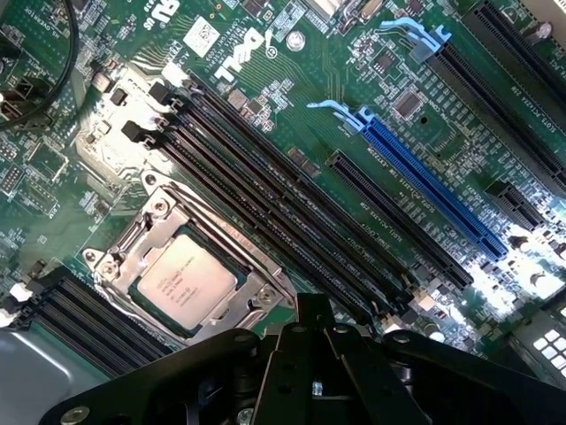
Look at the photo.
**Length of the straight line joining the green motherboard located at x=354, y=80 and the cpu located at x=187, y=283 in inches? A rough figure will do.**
5 inches

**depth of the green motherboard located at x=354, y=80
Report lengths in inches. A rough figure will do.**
6 inches

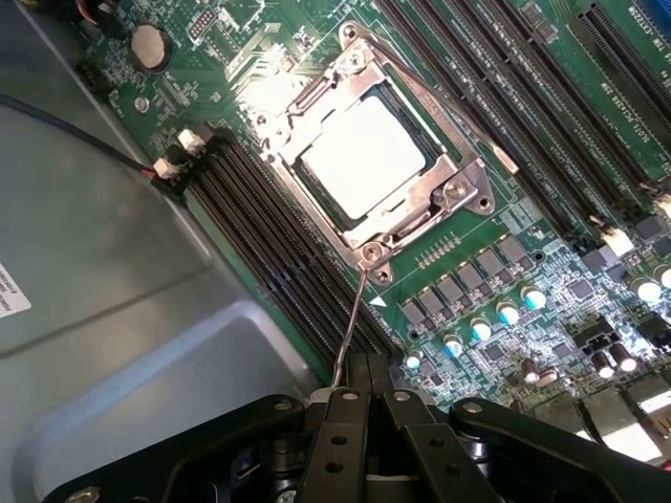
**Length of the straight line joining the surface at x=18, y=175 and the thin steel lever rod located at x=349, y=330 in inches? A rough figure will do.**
6 inches

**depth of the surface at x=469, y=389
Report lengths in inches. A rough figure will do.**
8 inches

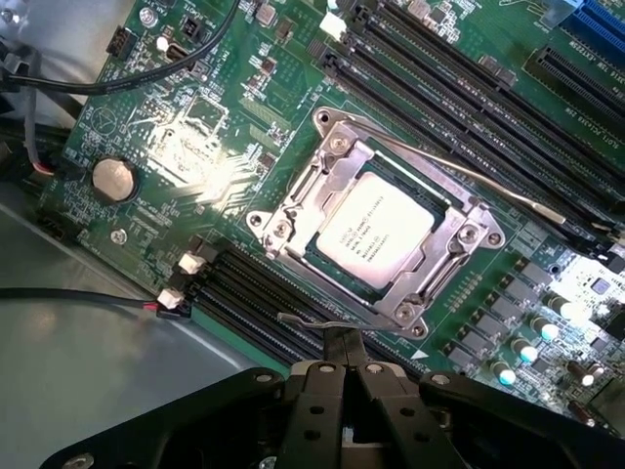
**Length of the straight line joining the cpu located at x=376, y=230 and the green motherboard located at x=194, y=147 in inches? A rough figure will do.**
4 inches

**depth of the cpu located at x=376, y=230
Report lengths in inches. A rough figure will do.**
7 inches

